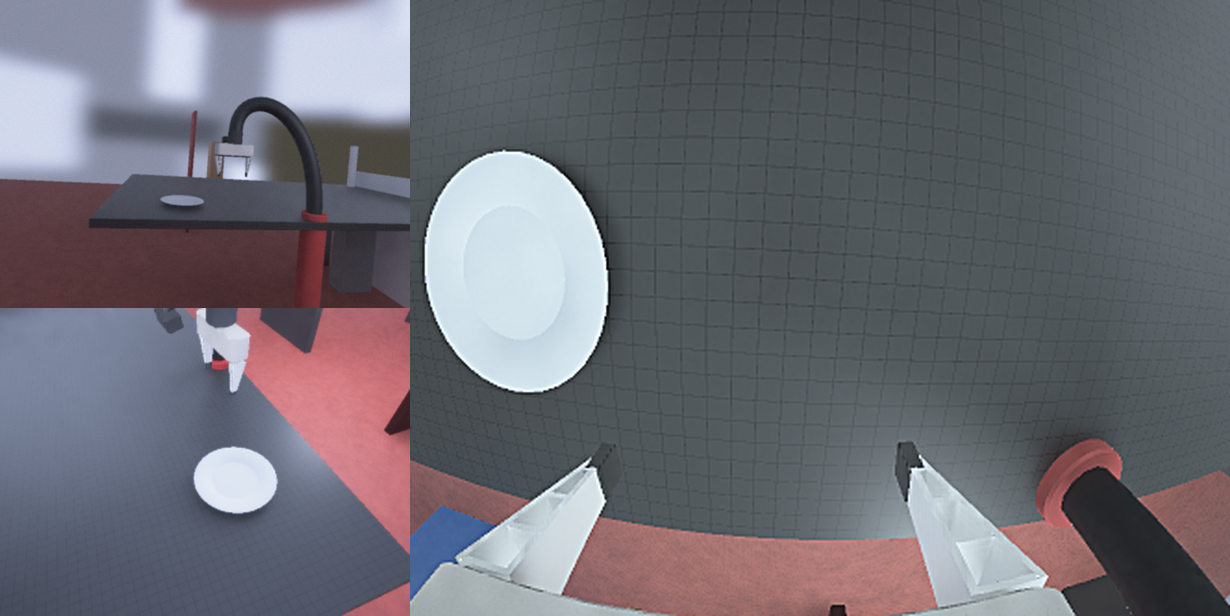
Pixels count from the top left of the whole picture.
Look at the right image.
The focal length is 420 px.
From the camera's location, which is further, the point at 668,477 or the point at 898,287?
the point at 668,477

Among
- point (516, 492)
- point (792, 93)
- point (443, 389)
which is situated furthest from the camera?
point (516, 492)

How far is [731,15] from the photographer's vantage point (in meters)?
0.217

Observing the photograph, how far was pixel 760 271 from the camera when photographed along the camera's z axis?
0.848ft

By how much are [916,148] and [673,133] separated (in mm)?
150

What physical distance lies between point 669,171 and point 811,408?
18.0cm

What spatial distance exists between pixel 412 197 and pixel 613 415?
0.824 feet

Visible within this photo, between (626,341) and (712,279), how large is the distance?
0.075 m

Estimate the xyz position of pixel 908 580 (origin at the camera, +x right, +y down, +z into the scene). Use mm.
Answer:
(329, 963, 1271)

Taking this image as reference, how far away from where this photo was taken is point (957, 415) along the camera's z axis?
0.294 metres

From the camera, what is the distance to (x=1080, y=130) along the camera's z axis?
249mm

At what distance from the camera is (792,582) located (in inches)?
48.50

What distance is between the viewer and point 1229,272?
291mm

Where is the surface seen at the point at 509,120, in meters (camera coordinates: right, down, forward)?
(-0.215, -0.130, 0.218)

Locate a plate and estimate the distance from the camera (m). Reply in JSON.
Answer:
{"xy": [516, 272], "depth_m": 0.241}

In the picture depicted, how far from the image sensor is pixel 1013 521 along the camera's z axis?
0.330 m

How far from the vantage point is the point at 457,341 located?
23.9cm
